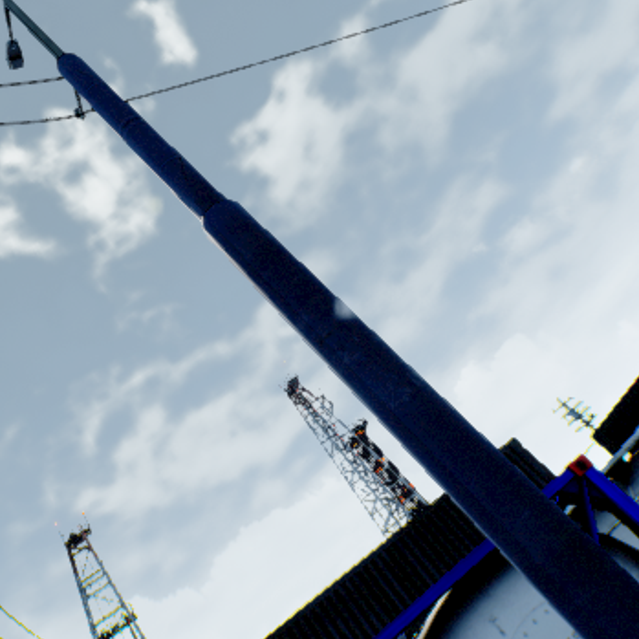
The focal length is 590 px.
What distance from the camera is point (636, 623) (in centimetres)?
241

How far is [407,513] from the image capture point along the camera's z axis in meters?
73.7

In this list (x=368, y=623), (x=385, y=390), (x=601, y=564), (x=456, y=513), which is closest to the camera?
(x=601, y=564)

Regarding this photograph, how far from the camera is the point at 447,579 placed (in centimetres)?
549

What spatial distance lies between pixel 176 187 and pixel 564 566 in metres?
2.98

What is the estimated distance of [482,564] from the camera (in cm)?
585

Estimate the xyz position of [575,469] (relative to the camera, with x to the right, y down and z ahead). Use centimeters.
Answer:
(236, 136, 621)

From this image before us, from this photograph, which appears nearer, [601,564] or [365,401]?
[601,564]

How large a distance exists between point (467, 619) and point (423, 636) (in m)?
0.39

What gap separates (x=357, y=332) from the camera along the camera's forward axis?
3111 mm

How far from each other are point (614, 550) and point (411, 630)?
205 cm

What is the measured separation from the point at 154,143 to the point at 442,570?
18.7 meters

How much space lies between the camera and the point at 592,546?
2.58 metres

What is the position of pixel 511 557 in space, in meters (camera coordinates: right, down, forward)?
(0.74, 0.93, 2.64)

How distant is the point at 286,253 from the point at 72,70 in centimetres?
299

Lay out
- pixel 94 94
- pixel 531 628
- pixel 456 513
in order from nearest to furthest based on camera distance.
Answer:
pixel 94 94 → pixel 531 628 → pixel 456 513

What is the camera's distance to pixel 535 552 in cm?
257

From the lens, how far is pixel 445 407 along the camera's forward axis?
9.52 ft

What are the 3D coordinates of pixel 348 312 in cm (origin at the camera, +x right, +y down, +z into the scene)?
(13, -6, 323)

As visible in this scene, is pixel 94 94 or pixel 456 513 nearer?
pixel 94 94

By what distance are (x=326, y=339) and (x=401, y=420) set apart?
0.55m

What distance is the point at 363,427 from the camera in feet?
247
